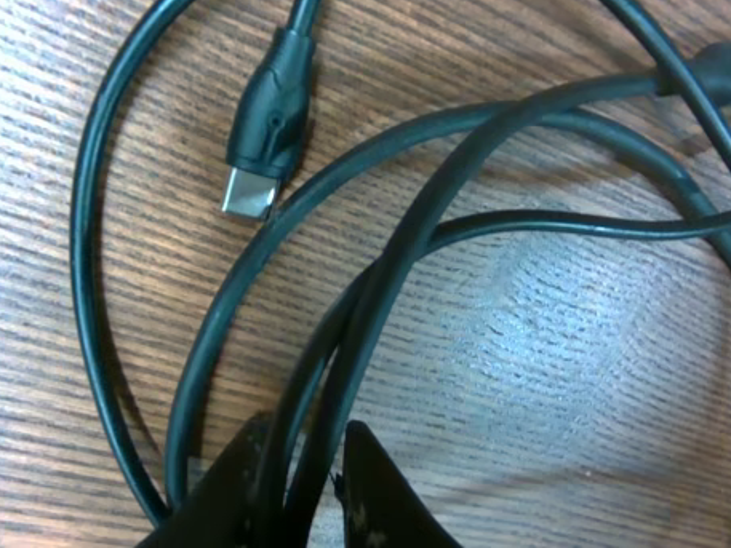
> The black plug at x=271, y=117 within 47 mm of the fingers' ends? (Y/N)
N
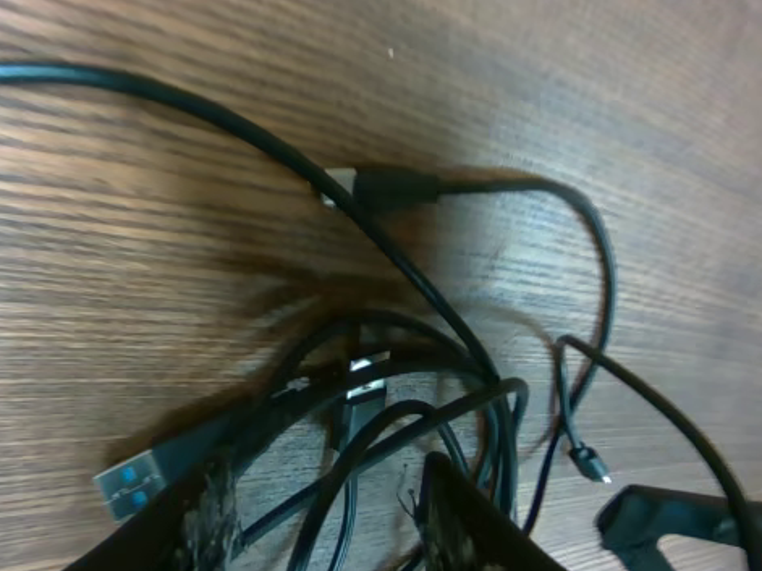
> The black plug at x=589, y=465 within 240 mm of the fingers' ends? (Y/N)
Y
